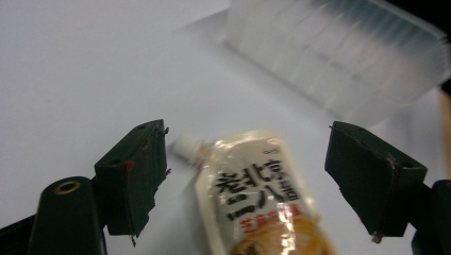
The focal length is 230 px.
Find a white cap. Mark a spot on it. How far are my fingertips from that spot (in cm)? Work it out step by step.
Where the fingertips would meet: pixel (245, 142), depth ≈ 11.4 cm
White cap: pixel (188, 142), depth ≈ 17.8 cm
Ahead = object depth − fingertip depth = 17.8 − 11.4 = 6.4 cm
Right of the fingertips ≈ -3.8 cm
Down from the fingertips ≈ 0.4 cm
Distance = √(ahead² + right² + down²) = √(6.4² + (-3.8)² + 0.4²) = 7.5 cm
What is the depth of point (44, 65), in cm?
20.7
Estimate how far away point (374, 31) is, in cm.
30.9
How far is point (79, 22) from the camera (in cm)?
25.6
